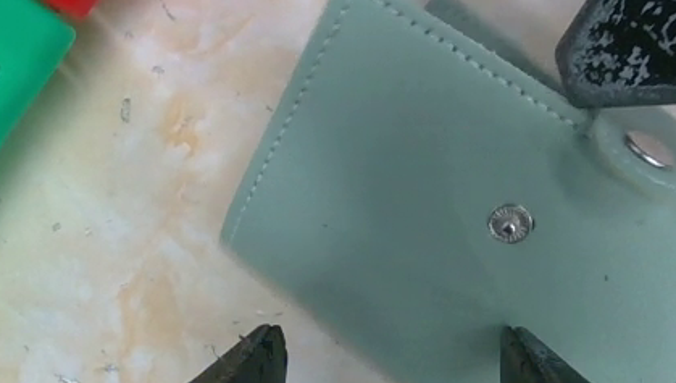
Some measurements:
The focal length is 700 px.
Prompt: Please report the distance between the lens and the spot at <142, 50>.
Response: Maybe 7.3 in.

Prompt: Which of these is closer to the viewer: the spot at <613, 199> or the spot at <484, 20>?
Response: The spot at <613, 199> is closer to the camera.

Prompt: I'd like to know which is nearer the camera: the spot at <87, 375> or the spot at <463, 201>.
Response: It looks like the spot at <463, 201> is nearer.

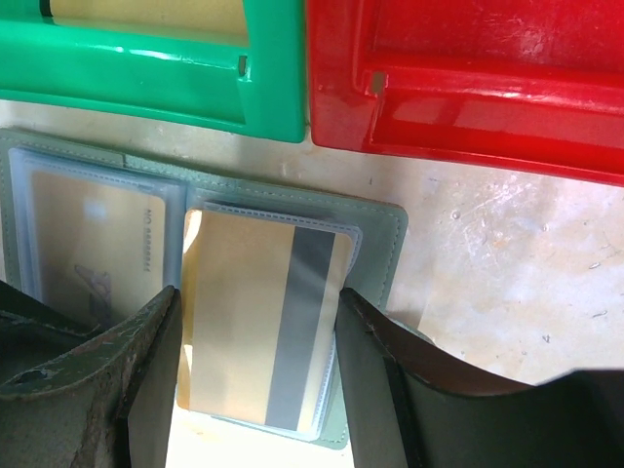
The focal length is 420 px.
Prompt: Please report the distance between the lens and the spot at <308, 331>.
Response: Maybe 5.8 in.

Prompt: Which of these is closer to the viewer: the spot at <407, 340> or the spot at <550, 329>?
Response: The spot at <407, 340> is closer to the camera.

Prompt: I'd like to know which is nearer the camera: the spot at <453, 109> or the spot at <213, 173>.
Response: It looks like the spot at <453, 109> is nearer.

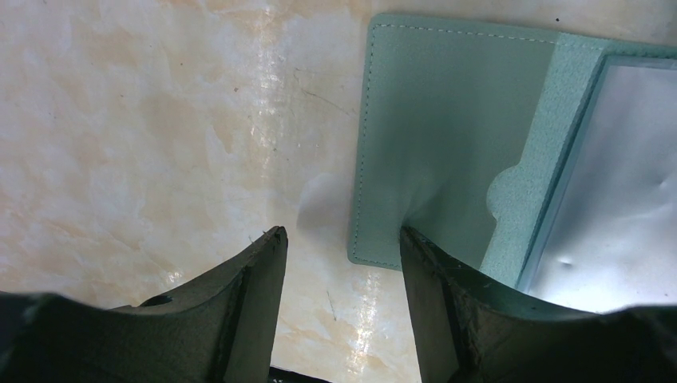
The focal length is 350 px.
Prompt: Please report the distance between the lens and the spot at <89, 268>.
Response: Maybe 8.0 in.

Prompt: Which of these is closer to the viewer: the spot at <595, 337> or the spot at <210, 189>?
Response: The spot at <595, 337> is closer to the camera.

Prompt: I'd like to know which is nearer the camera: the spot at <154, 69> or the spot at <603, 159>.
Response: It looks like the spot at <603, 159> is nearer.

